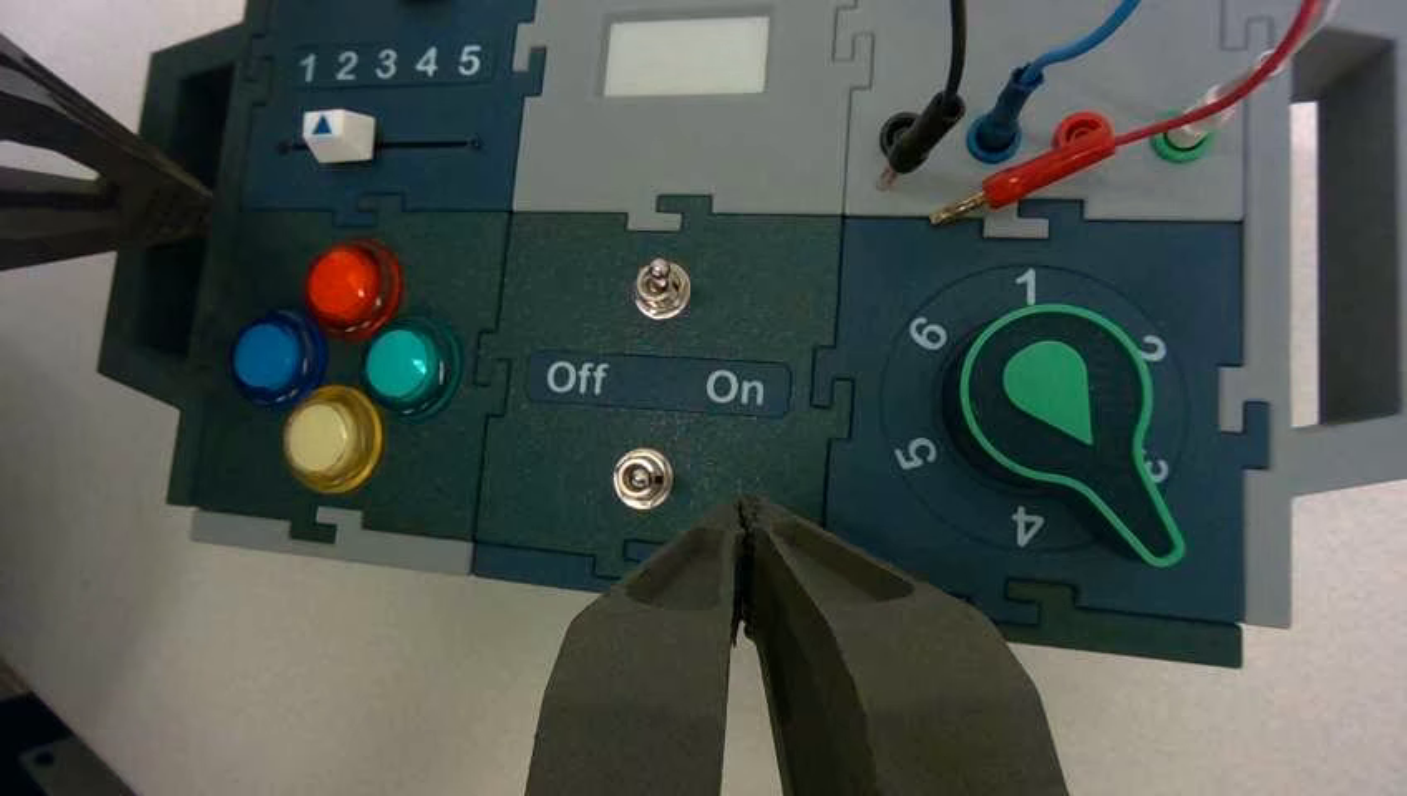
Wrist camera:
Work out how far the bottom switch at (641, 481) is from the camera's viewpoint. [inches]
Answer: Approximately 8in.
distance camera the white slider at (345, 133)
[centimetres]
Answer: Approximately 21cm.
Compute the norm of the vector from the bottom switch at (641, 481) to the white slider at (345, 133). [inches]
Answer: Approximately 5in.
